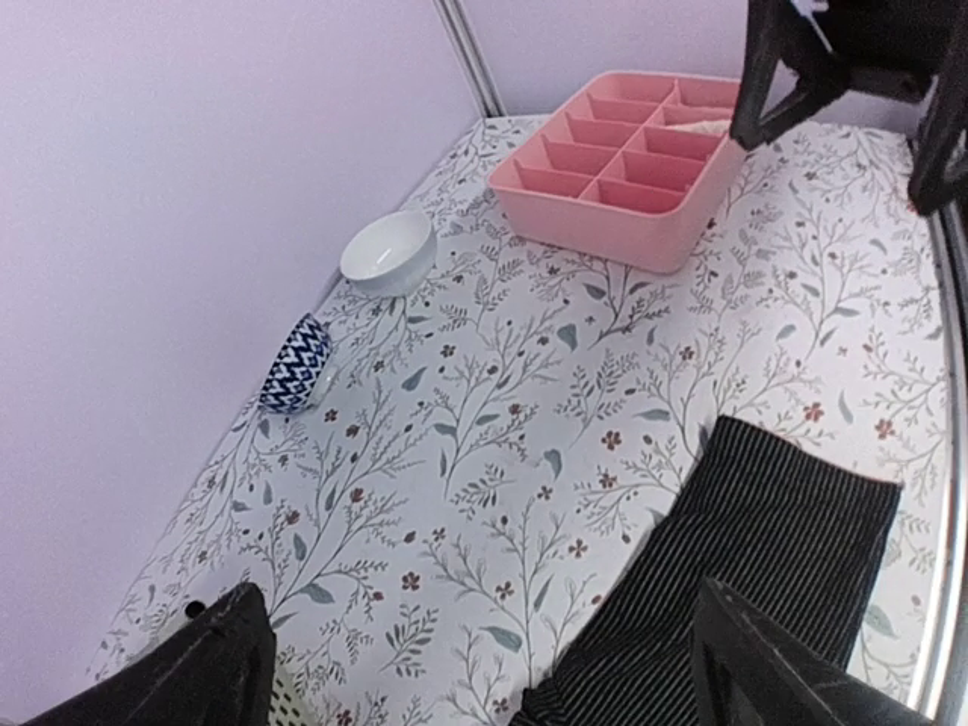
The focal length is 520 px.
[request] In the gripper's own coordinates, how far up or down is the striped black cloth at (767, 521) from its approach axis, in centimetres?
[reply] Down 14.8 centimetres.
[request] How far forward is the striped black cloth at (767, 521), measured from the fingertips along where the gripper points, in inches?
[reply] About 6.6 inches.
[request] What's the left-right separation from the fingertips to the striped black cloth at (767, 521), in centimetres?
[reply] Right 19.8 centimetres.
